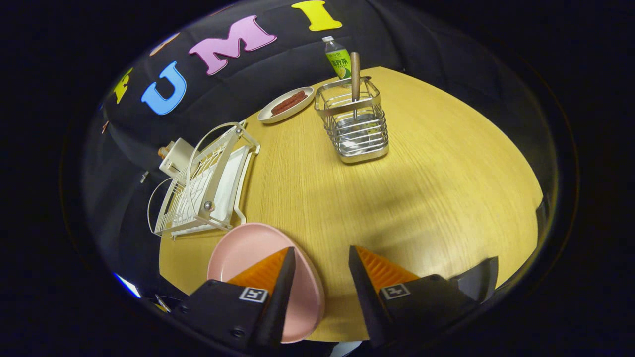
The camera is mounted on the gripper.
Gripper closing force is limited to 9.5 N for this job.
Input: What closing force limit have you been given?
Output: My gripper's closing force is limited to 9.5 N.
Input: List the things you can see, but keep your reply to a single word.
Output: Tableware
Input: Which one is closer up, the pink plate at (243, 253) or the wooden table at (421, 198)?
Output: The nearer one is the wooden table.
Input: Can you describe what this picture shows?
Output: A gripper with orange-lined fingers is over a light wooden table holding a pink plate, a white rack, a metal wire basket, an oval dish and a green-labelled bottle, with colourful letters on a dark backdrop.
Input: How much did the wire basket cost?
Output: Can't tell from a photo.
